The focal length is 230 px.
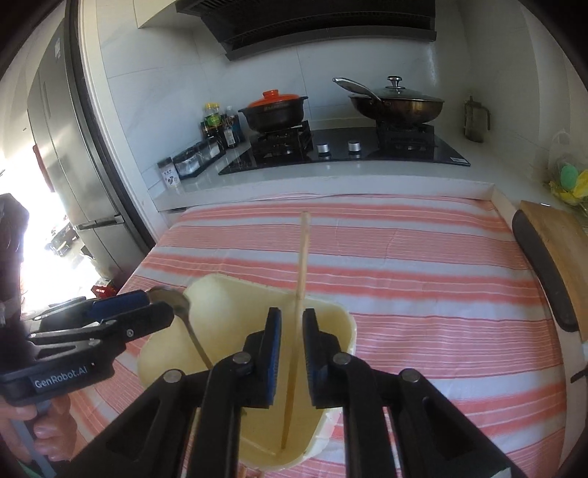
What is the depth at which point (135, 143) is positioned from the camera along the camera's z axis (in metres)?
0.563

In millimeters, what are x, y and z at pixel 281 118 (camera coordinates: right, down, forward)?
(-27, -445, 647)

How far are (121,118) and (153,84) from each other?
227 millimetres

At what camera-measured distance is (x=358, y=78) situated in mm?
713

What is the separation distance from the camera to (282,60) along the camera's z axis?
725mm

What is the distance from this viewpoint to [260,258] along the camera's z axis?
0.405 metres

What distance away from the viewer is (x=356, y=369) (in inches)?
2.67

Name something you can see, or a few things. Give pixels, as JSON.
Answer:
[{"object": "chopstick", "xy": [301, 264]}]

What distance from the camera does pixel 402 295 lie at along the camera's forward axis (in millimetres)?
283

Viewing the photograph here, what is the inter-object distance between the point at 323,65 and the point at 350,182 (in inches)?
26.96

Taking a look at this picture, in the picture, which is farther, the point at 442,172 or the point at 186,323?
the point at 442,172

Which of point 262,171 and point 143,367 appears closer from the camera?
point 143,367

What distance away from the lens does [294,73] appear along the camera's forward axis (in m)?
0.763

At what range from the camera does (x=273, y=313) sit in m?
0.108

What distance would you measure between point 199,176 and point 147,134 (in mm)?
266

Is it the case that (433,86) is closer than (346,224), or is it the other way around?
(346,224)

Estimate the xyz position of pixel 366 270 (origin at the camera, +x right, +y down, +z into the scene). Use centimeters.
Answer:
(11.8, 2.5, 33.3)

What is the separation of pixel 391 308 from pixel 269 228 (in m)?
0.295
